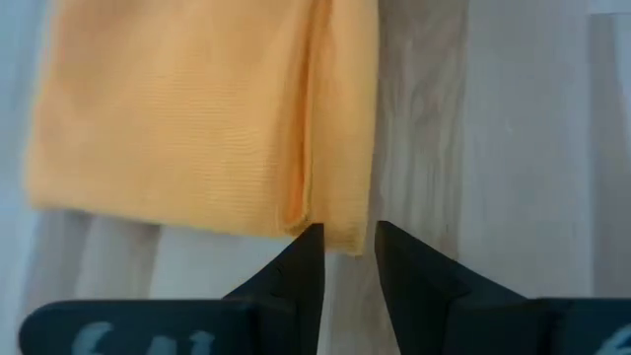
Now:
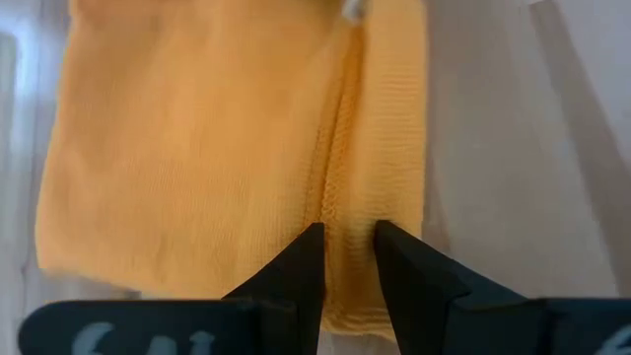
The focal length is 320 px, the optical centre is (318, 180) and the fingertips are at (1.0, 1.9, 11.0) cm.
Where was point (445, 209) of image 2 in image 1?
[463, 183]
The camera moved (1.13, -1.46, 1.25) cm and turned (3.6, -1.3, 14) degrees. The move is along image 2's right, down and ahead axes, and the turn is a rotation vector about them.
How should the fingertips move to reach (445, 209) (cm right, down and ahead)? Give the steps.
Same point in image 1: (463, 183)
Lens distortion: small
With the camera's turn undone = (463, 183) rotated by (-3.6, 1.3, -14) degrees = (470, 167)
Shift in y = 167 - 209 = -42 px
Pixels from centre = 167 - 180 = -13 px
Depth = (focal length * move down - pixels from centre * move ahead) / shift = (320 * (-1.46) - (-13) * 1.25) / (-42) = (-467.2 - (-16.25)) / (-42) = -450.95 / (-42) = 10.7 cm
Right of the camera = (x - centre x) * depth / focal length = (445 - 318) * 10.7 / 320 = 4.2 cm
Down from the camera = (y - centre y) * depth / focal length = (209 - 180) * 10.7 / 320 = 1.0 cm
Offset = (right, down, depth) - fingertips = (4.2, 1.0, 10.7) - (1.0, 1.9, 11.0) = (3.2, -0.9, -0.3) cm
Is that point where the fingertips would close? maybe
